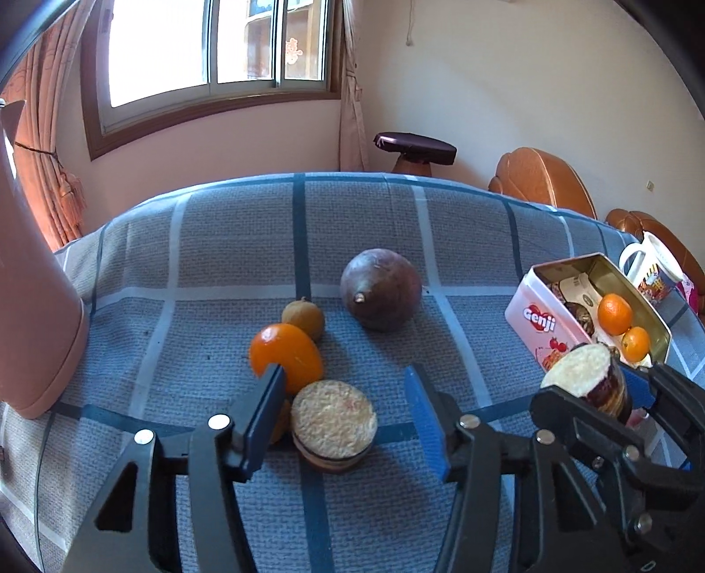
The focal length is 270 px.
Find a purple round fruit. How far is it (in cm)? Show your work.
Location: (380, 285)
Edge pixels: (352, 259), (409, 318)
Apparent size = √((409 - 352)² + (318 - 259)²) = 82 px
True size ≈ 5.0 cm
Distance from the camera = focal length · true size / apparent size = 270 · 5.0 / 82 = 16.5 cm
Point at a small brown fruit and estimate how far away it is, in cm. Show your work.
Location: (302, 313)
Edge pixels: (286, 305), (324, 328)
Apparent size = √((324 - 286)² + (328 - 305)²) = 44 px
True size ≈ 2.7 cm
Distance from the camera = focal length · true size / apparent size = 270 · 2.7 / 44 = 16.6 cm
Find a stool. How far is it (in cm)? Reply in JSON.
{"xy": [419, 152], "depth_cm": 156.1}
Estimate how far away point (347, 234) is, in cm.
20.6
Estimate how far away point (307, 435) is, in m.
0.094
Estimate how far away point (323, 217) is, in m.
0.205
